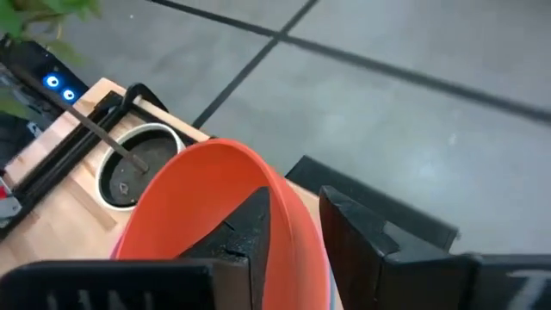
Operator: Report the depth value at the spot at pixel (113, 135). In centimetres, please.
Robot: Approx. 64.0 cm.
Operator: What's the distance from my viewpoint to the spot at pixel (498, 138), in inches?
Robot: Approx. 49.4 in.
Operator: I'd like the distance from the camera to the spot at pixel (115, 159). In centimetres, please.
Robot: Approx. 41.6 cm.
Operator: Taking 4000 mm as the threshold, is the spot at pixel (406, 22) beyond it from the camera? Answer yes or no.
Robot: No.
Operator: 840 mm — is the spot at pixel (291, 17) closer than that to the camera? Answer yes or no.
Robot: No.
